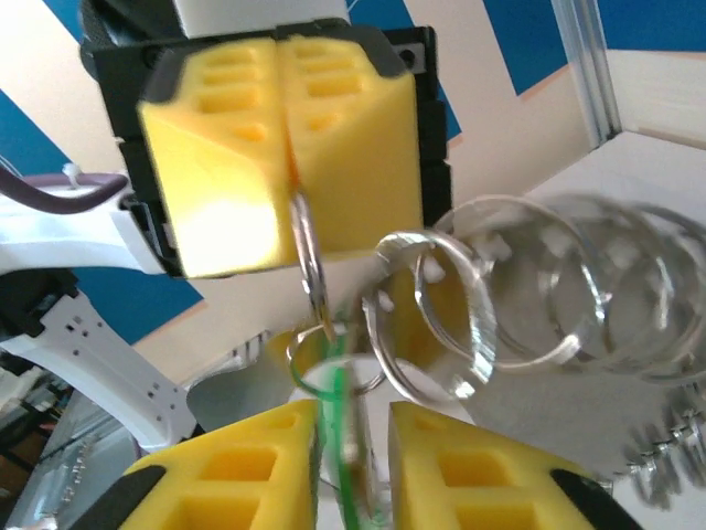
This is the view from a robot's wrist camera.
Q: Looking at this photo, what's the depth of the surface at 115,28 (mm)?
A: 176
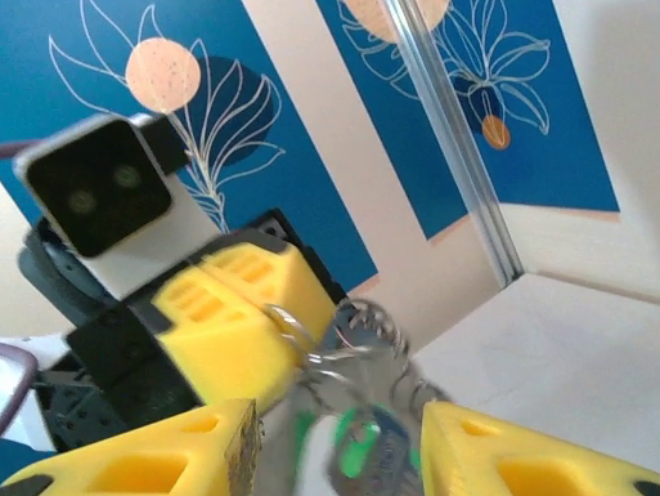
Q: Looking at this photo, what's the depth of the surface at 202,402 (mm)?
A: 146
